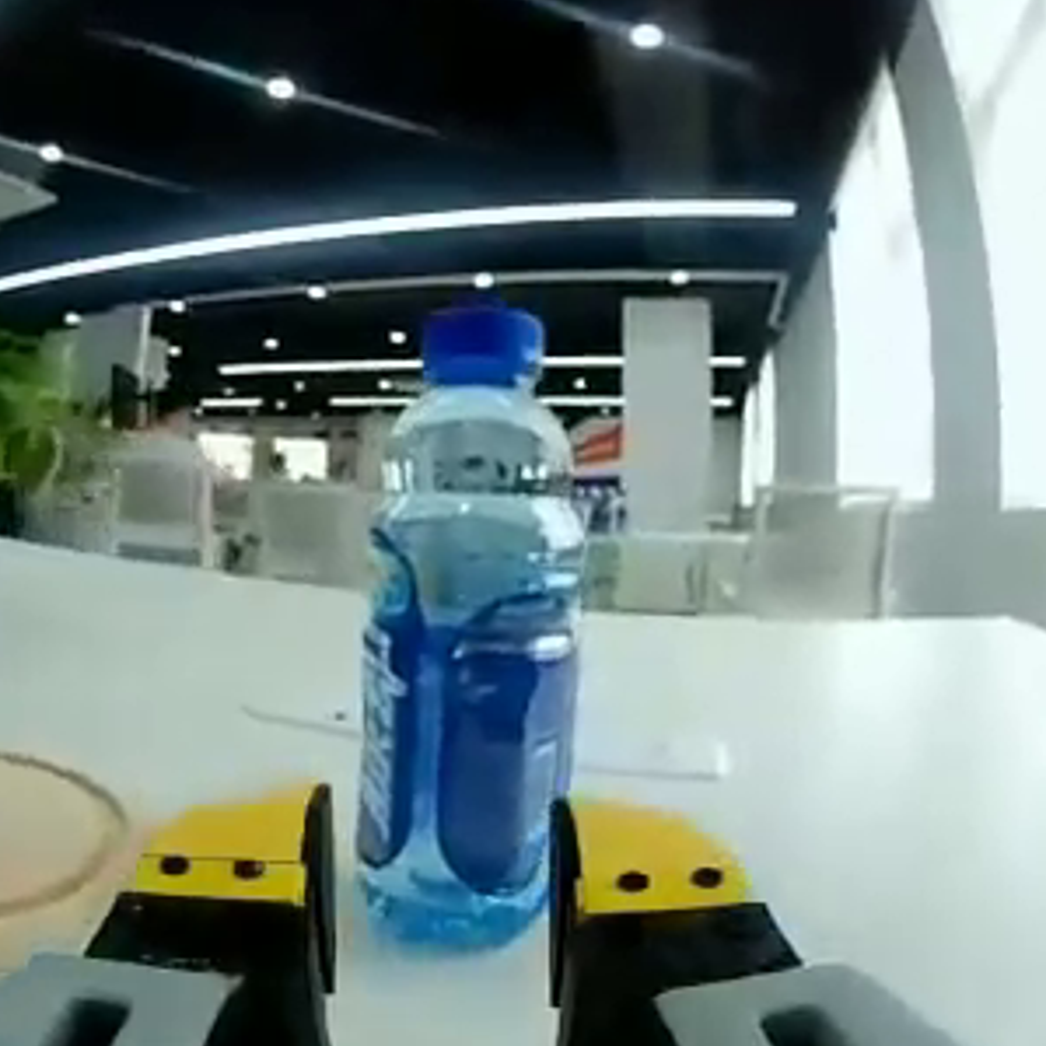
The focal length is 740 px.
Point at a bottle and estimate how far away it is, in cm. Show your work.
Pixel: (460, 624)
Edges: (370, 614), (576, 625)
Span in the image = sqrt((576 - 370)^2 + (625 - 614)^2) = 206 px
True span: about 6.2 cm
Depth = focal length * true span / span in the image = 740 * 6.2 / 206 = 22.3 cm
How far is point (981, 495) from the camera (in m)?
1.81
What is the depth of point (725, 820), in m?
0.29
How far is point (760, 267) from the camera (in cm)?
482.4
